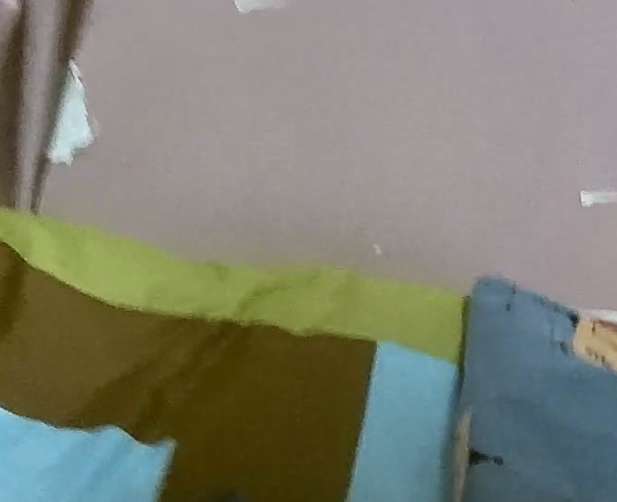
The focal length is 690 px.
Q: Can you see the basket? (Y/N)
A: N
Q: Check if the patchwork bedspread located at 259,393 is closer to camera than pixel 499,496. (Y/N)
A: N
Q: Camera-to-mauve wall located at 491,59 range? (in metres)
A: I'd say 0.348 metres.
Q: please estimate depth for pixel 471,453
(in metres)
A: 0.234 metres or so.
